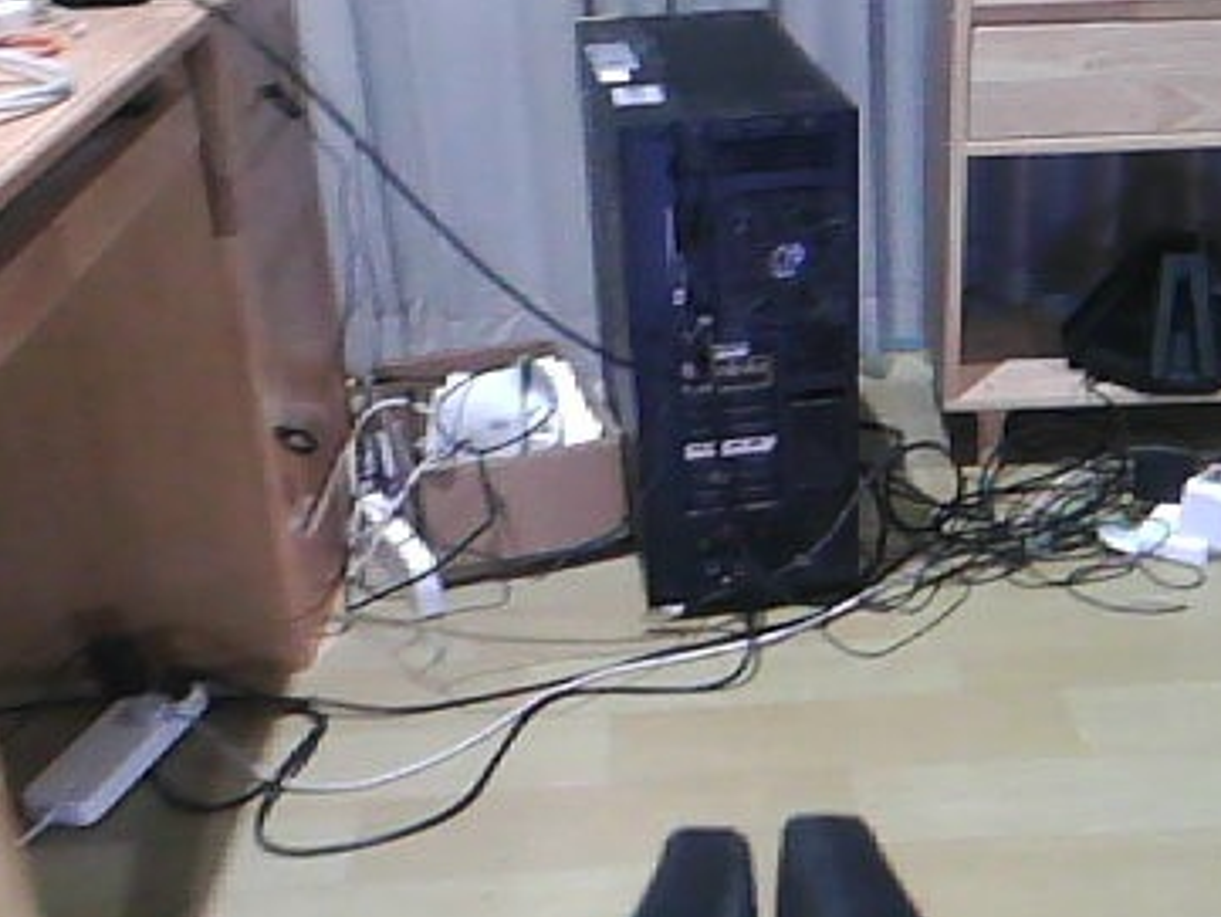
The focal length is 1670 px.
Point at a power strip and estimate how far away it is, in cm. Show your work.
Pixel: (79, 786)
Endpoints: (43, 820), (174, 697)
Size in the image = sqrt((174 - 43)^2 + (820 - 697)^2) = 180 px
True size ≈ 18.0 cm
Distance = focal length * true size / size in the image = 1670 * 18.0 / 180 = 167.0 cm
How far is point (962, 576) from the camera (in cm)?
203.7
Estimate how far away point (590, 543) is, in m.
2.081
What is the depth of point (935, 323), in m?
2.320
